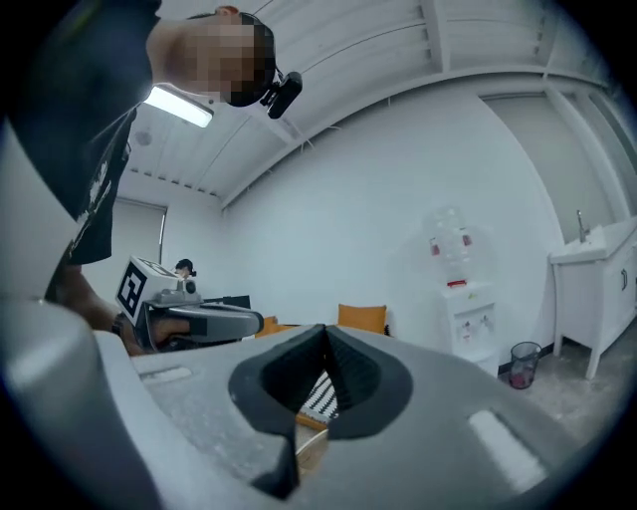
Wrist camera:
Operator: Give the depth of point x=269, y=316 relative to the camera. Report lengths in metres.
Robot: Roughly 2.097 m from the viewpoint.
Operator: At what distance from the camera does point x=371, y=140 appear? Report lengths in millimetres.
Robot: 1666 mm, roughly.
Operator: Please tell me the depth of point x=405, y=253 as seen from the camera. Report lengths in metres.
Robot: That's 1.294 m.
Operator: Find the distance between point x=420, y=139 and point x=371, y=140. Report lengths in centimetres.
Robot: Looks like 62.5 cm.
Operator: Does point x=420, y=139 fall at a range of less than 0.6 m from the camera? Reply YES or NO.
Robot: NO
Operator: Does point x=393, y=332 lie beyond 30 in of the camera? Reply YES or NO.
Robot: YES
